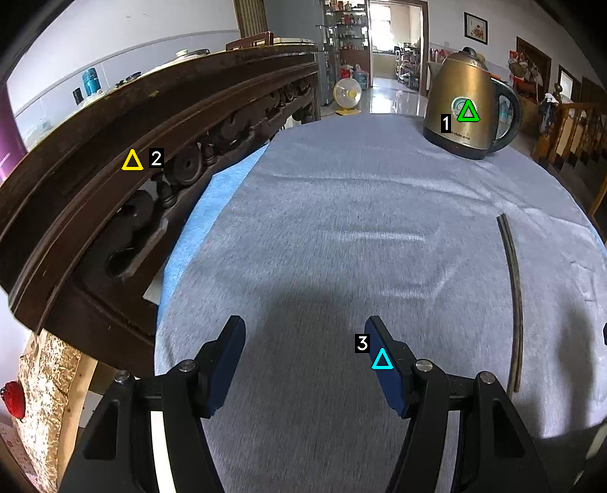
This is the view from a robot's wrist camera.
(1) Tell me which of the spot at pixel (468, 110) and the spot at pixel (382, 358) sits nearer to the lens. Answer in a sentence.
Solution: The closer one is the spot at pixel (382, 358).
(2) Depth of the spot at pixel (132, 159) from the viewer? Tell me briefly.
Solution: Somewhere near 18.1cm.
